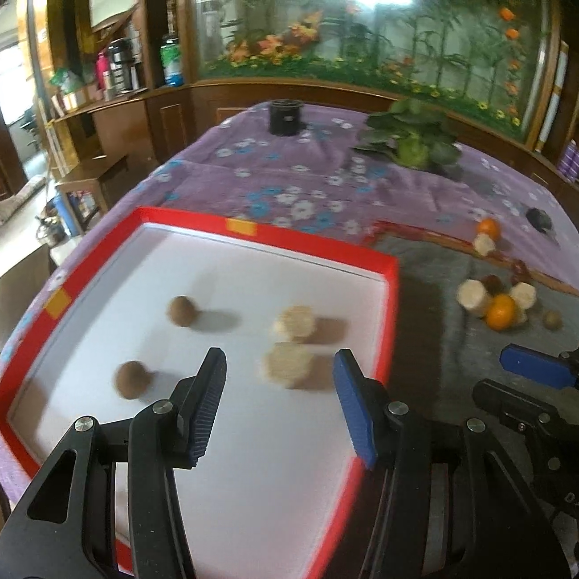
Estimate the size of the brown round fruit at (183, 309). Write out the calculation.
Actual size ≈ 2.0 cm
Edge pixels: (171, 322), (192, 301)
Apparent size = √((192 - 171)² + (322 - 301)²) = 30 px
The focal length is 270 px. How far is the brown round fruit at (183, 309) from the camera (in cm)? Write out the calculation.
Depth = focal length × actual size / apparent size = 270 × 2.0 / 30 = 18.0 cm
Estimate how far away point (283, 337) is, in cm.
18.6
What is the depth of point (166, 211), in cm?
24.9
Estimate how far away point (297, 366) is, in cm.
15.3
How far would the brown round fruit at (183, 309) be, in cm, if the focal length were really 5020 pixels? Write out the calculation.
Depth = focal length × actual size / apparent size = 5020 × 2.0 / 30 = 334.7 cm
